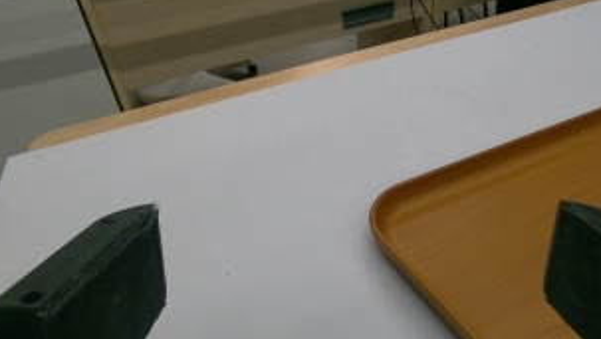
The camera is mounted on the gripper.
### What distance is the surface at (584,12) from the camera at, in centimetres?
50.6cm

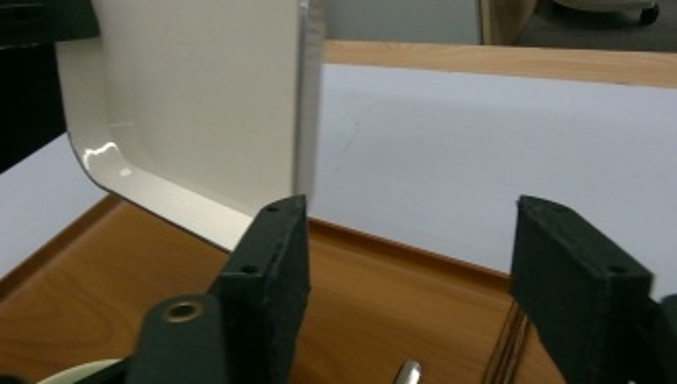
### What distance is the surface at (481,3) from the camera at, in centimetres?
135.2cm

